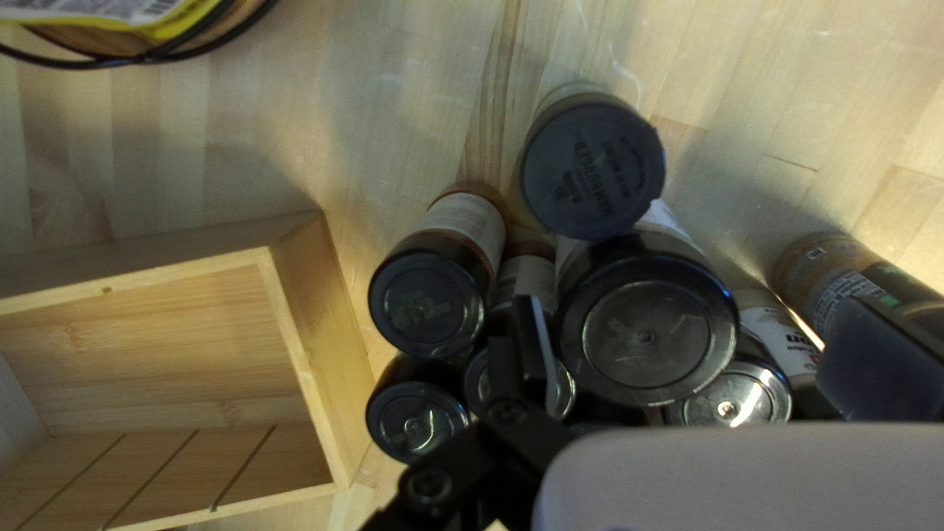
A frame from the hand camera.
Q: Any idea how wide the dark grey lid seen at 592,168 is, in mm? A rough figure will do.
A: ~41 mm.
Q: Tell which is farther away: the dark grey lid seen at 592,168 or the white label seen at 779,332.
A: The white label.
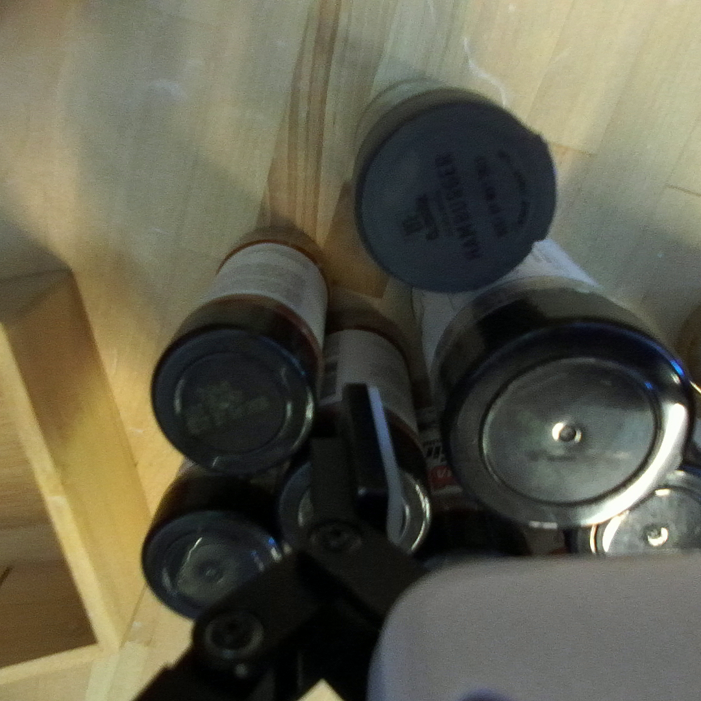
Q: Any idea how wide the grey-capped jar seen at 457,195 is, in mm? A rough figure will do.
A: ~41 mm.
